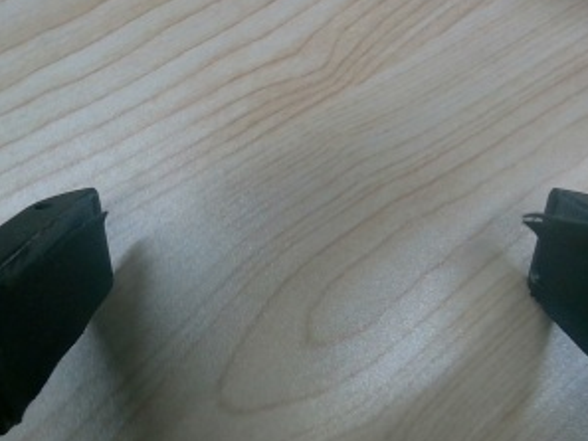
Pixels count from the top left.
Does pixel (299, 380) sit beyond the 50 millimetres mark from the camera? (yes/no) Yes
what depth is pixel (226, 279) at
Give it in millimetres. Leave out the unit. 98
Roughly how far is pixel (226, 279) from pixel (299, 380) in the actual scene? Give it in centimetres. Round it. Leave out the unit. 3
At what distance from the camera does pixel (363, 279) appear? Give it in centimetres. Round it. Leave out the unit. 10
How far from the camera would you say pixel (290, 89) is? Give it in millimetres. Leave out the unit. 116
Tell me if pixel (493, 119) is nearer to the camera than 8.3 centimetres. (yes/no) No
